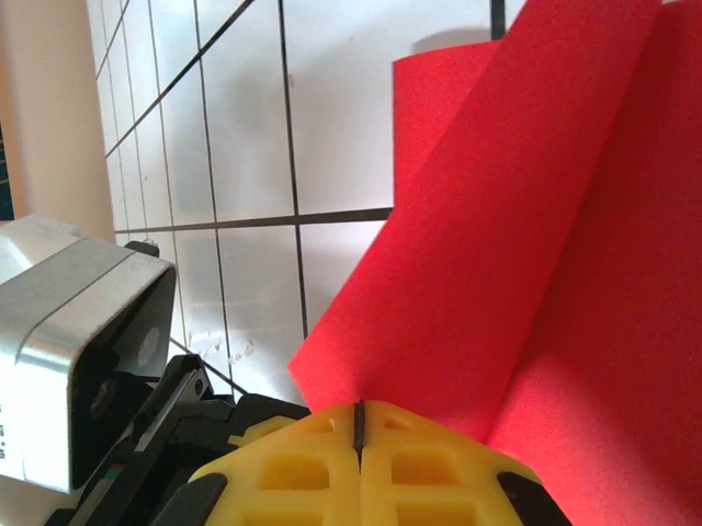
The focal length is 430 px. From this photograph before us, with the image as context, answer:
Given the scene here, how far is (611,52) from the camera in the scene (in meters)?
0.073

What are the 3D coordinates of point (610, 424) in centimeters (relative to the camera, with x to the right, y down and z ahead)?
(5.4, 3.3, 8.9)

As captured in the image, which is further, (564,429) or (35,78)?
(35,78)

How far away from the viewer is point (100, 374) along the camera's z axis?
0.297 feet

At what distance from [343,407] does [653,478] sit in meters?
0.062

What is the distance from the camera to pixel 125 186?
0.485 m

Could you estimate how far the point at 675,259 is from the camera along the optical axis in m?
0.076

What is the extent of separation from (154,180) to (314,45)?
0.892ft

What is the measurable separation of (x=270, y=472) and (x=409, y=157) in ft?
0.295

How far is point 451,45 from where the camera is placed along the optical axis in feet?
0.359

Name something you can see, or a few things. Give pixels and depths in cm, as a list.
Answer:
- sheet (527, 242): 8.4 cm

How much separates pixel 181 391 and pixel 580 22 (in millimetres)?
159

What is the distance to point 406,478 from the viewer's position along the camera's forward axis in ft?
0.236

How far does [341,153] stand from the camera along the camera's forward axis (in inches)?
6.02

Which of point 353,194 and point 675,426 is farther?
point 353,194

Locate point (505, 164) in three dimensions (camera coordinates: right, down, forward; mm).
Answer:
(28, -19, 80)

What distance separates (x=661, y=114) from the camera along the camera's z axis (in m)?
0.075

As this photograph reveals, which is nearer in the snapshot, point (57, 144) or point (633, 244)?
point (633, 244)
